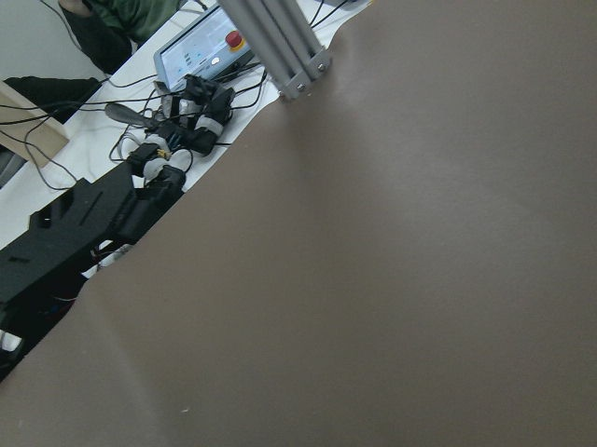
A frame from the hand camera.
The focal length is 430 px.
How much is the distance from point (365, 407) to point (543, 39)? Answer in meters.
0.340 meters
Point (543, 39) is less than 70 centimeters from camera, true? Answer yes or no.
yes
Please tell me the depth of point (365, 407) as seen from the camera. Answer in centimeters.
30.1 centimeters
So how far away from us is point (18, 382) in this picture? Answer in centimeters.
49.8 centimeters
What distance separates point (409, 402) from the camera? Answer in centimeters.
28.8 centimeters
